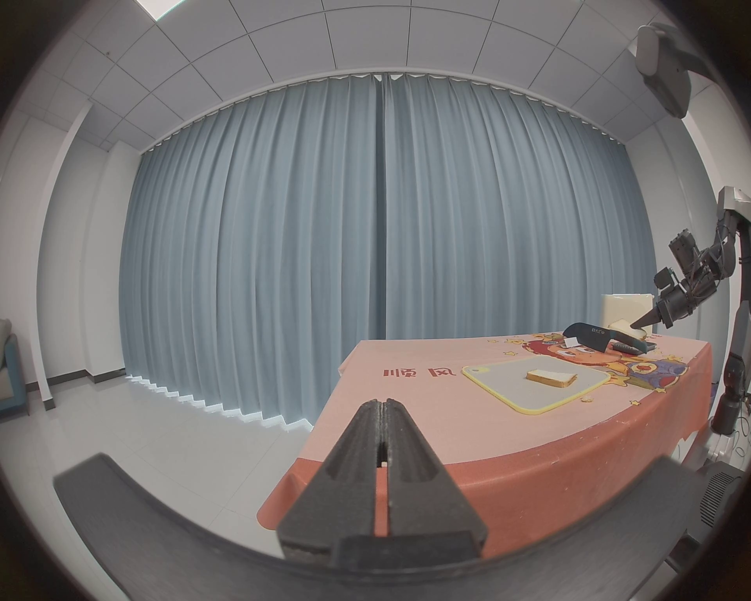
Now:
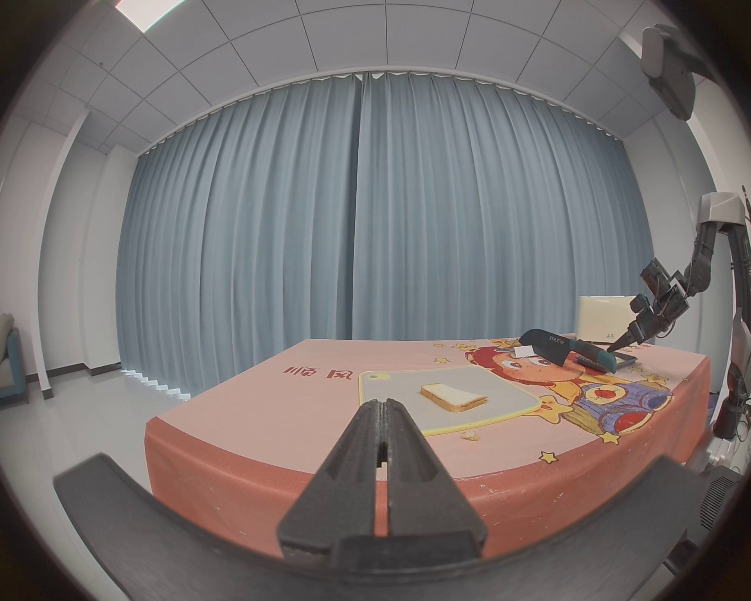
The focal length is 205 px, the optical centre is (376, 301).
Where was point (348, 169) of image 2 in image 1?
[375, 169]
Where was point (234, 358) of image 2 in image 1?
[256, 363]
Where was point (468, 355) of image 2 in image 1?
[526, 347]
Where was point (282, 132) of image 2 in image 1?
[302, 130]
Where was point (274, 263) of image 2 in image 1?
[300, 264]
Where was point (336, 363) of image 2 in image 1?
[423, 362]
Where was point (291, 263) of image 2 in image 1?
[319, 263]
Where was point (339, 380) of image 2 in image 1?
[446, 377]
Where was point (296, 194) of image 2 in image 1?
[322, 193]
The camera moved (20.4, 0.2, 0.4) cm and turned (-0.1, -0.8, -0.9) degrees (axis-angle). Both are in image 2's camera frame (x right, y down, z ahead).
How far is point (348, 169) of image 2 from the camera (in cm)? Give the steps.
In image 1: (375, 169)
Lens distortion: too large to triangulate
Depth by eye ≈ 118.8 cm
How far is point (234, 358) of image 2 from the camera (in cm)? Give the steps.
In image 1: (256, 363)
Lens distortion: too large to triangulate
Depth by eye ≈ 125.8 cm
